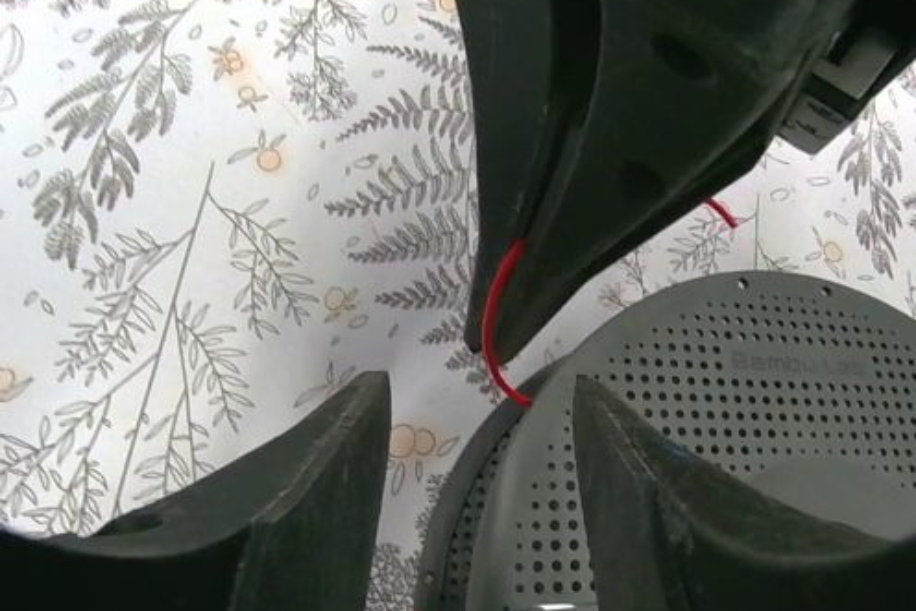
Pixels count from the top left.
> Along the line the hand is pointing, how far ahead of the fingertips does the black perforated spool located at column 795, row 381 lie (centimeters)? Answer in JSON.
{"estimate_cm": 3.3}
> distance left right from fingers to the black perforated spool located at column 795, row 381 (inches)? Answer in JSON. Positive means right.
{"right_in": 3.5}
